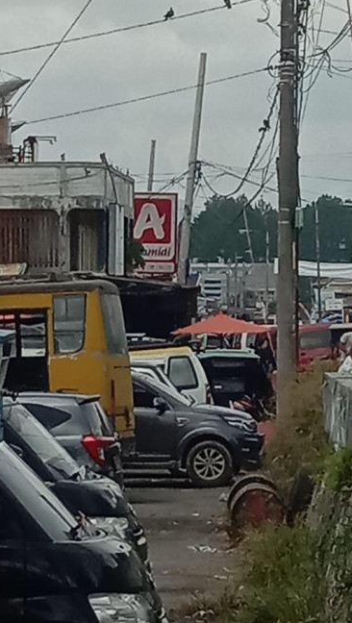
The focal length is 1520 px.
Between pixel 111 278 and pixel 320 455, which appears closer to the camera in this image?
pixel 320 455

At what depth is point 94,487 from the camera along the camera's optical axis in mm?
9422

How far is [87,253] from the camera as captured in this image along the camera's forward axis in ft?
137

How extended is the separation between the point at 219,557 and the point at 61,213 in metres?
26.3

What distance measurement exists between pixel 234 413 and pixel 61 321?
333cm

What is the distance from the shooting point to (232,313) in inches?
2771

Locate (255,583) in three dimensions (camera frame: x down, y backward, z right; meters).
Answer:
(1.96, -11.05, 0.57)

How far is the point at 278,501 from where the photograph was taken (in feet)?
49.3

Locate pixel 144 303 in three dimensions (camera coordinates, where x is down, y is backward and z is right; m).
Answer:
(-0.22, -40.93, -0.84)

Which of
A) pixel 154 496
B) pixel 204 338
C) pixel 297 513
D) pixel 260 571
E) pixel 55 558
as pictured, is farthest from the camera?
pixel 204 338

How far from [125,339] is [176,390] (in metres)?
1.65

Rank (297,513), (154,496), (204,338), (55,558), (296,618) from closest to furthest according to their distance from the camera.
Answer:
(55,558), (296,618), (297,513), (154,496), (204,338)

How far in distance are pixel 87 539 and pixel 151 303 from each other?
33415mm

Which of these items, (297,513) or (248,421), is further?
(248,421)

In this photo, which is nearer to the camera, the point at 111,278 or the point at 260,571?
the point at 260,571

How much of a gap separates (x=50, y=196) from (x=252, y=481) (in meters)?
25.9

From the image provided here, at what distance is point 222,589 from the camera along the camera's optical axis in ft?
41.2

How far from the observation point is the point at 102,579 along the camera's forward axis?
7.53 m

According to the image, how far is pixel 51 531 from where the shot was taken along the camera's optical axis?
7.62 meters

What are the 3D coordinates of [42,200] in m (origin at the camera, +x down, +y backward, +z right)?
(-2.98, -40.67, -3.58)

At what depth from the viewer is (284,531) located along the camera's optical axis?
12025 millimetres

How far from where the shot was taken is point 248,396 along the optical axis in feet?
106

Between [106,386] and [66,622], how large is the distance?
13.6 metres
